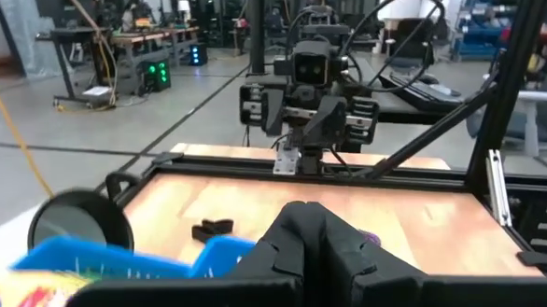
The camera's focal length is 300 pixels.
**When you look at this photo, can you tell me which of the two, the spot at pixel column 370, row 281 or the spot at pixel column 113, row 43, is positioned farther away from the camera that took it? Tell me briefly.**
The spot at pixel column 113, row 43 is more distant.

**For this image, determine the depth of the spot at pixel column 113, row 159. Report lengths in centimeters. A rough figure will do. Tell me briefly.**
About 264 cm from the camera.

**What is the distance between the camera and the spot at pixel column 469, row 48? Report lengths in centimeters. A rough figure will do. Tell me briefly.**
It's about 522 cm away.

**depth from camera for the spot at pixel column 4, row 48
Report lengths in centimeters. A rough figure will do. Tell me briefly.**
Depth: 487 cm.

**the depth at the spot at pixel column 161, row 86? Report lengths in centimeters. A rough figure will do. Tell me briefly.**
473 cm.

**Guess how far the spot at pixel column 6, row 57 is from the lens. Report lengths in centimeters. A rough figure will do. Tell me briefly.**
Looks like 490 cm.

